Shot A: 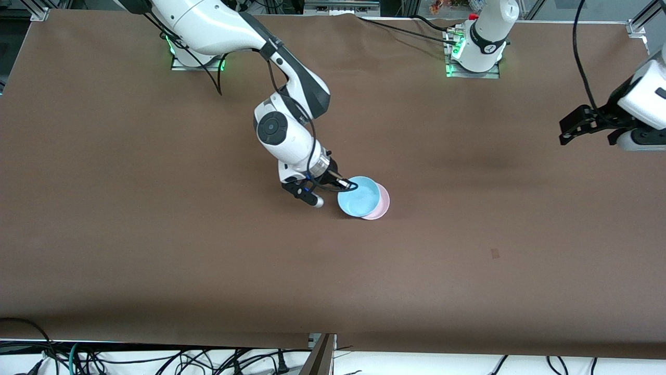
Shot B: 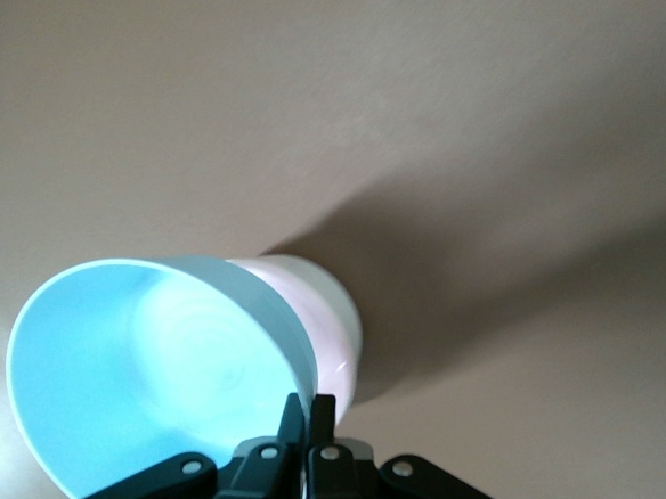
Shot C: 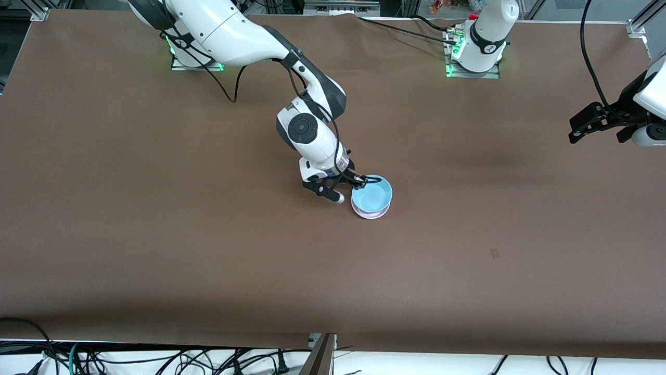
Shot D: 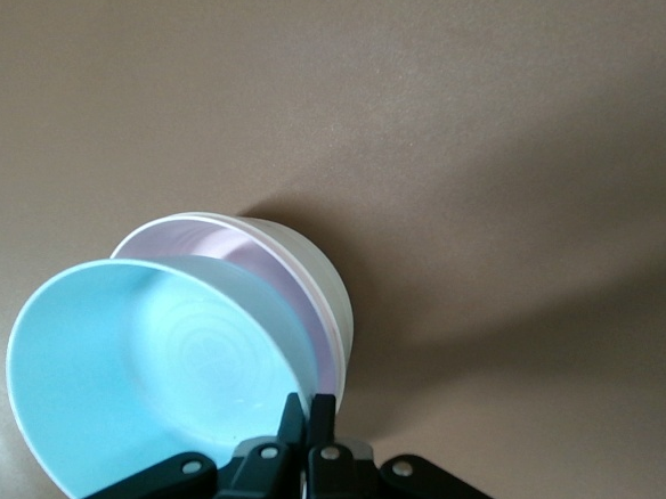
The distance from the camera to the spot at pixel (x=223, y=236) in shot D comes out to 0.209 m.
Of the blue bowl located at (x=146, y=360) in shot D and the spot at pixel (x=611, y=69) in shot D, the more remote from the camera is the blue bowl located at (x=146, y=360) in shot D.
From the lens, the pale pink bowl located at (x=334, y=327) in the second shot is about 0.240 m away.
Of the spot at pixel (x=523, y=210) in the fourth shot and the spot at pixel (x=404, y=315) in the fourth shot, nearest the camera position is the spot at pixel (x=523, y=210) in the fourth shot.
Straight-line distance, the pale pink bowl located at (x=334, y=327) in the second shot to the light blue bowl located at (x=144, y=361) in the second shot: 0.095 m.
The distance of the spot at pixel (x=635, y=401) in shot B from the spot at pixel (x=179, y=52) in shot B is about 0.328 m.
